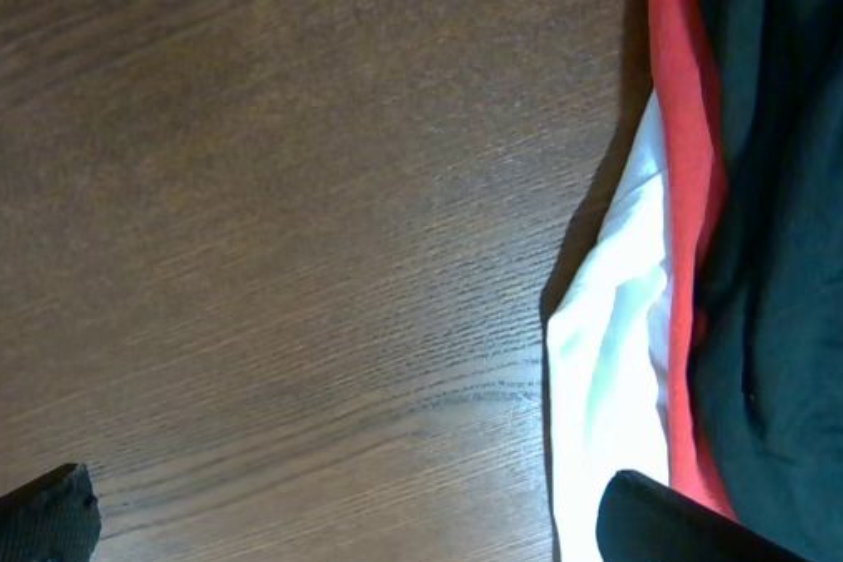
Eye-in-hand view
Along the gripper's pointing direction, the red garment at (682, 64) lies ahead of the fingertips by 0.118 m.
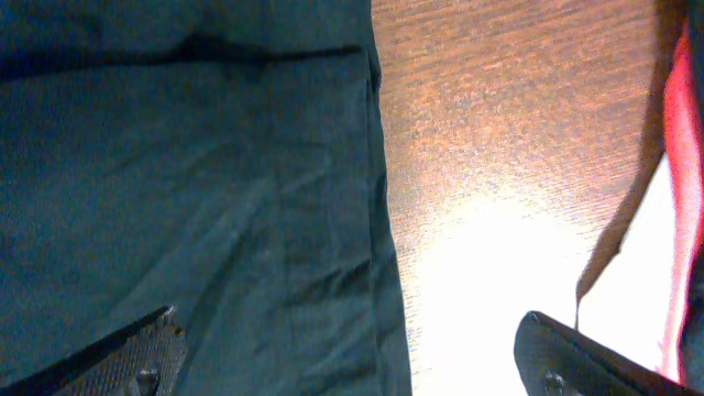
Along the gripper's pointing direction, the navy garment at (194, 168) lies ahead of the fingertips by 0.105 m.
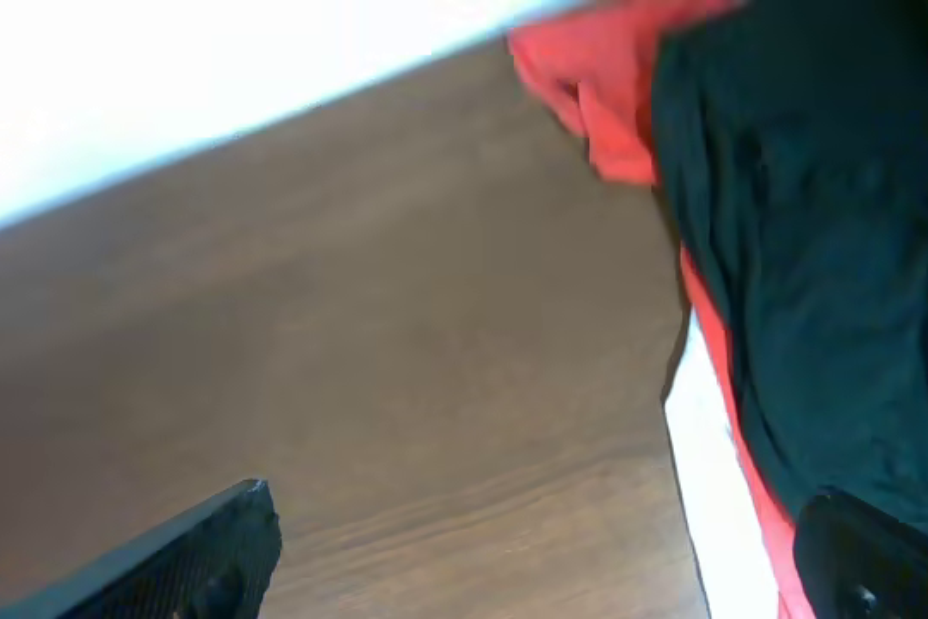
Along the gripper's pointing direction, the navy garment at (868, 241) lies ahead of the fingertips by 0.347 m.
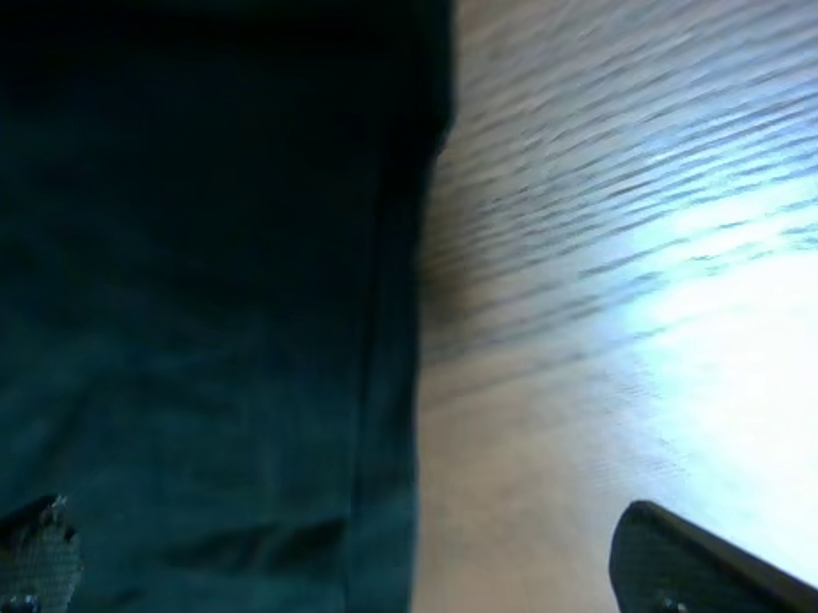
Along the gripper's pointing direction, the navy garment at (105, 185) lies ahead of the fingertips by 0.038 m.
